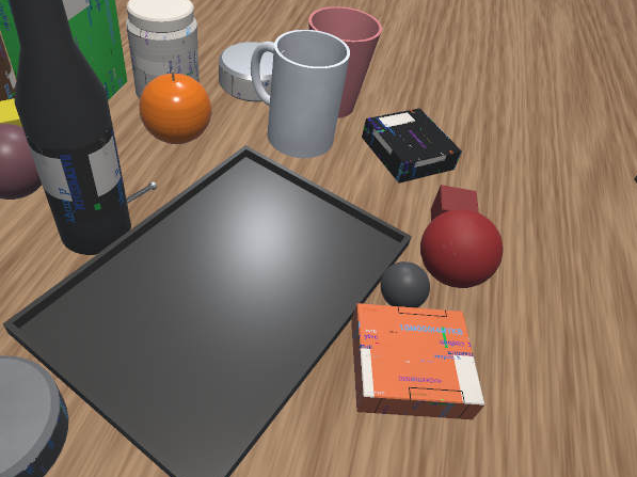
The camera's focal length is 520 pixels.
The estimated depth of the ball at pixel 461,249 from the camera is 41.9 centimetres.
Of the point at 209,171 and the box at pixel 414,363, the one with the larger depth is the point at 209,171.
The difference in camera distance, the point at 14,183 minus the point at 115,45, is -13.2 centimetres.
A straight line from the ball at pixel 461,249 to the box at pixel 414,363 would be 10.0 centimetres long.
